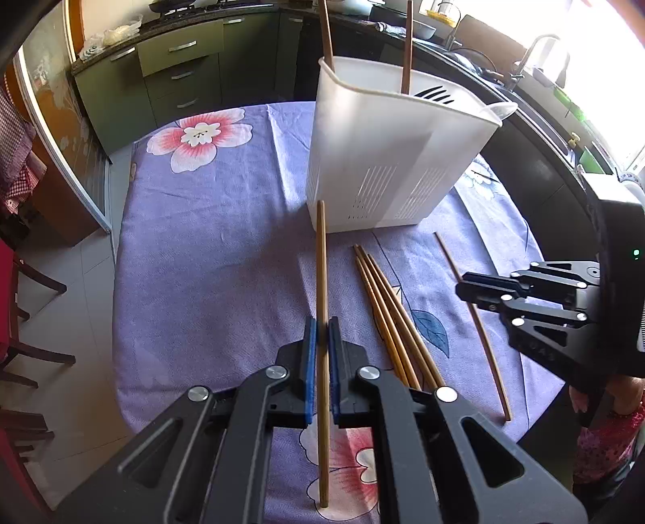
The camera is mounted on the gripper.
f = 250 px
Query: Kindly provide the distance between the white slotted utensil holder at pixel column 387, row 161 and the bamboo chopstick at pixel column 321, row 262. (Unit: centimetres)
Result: 9.0 cm
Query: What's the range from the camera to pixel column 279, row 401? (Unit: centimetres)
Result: 7.1 cm
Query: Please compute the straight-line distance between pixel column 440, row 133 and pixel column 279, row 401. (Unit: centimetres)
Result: 18.0 cm
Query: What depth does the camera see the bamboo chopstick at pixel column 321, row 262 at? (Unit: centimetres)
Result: 14.3 cm
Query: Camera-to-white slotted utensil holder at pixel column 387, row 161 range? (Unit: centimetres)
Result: 16.4 cm
